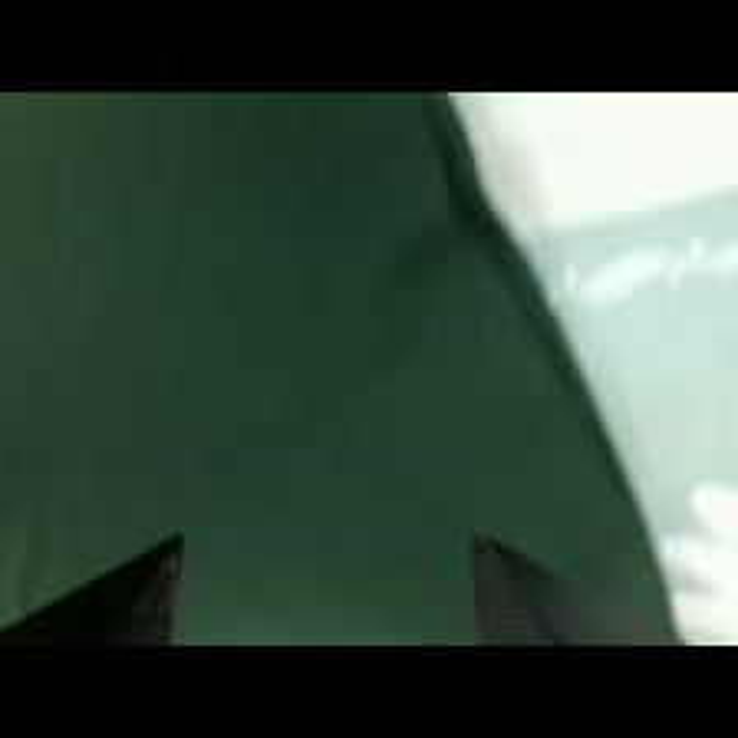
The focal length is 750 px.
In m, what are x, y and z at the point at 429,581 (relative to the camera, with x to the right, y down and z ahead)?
(0.043, 0.068, 0.298)

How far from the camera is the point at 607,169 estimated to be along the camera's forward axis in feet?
0.73

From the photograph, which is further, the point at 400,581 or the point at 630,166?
the point at 400,581

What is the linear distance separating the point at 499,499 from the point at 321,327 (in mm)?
92

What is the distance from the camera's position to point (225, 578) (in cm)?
36.0

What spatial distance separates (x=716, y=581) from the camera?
0.24 m

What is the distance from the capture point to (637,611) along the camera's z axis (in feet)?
0.85

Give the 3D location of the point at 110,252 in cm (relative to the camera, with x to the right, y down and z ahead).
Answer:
(-9.3, -7.0, 33.5)

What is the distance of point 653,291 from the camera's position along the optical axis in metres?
0.23

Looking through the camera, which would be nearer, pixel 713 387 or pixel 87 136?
pixel 713 387

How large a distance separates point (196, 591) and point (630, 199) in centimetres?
26.2

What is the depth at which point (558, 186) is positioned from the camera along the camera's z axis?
23.3 centimetres

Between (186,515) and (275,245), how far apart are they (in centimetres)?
14.2

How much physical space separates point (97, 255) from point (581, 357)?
21.5cm

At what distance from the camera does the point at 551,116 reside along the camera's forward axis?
228 mm

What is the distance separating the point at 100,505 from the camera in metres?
0.39

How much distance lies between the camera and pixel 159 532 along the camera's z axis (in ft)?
1.23

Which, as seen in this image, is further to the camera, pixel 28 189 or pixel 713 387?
pixel 28 189

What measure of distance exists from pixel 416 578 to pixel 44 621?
0.19 metres

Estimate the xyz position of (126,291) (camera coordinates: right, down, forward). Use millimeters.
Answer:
(-86, -53, 337)

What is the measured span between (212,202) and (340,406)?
9.6 cm
